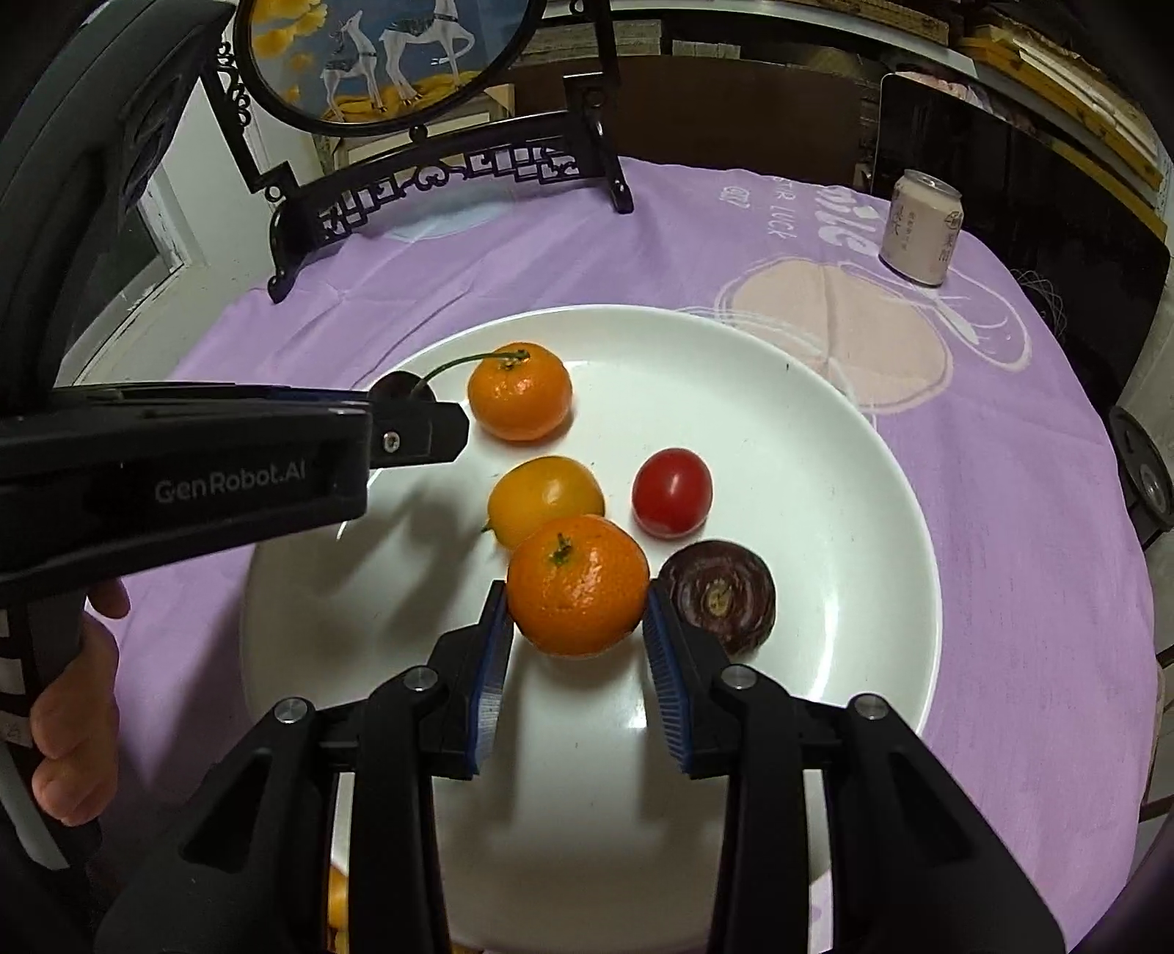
(1) Does the width of the mandarin at <577, 577> exceed 8 cm?
[A] Yes
[B] No
Solution: B
(2) Before the grasp: does the red tomato at <674, 485> fit within a 6.1 cm grip aperture?
[A] No
[B] Yes
Solution: B
(3) The pale can at <923, 227> and the dark brown fruit at <719, 584>: distance?
[A] 77 cm
[B] 51 cm
[C] 34 cm
Solution: C
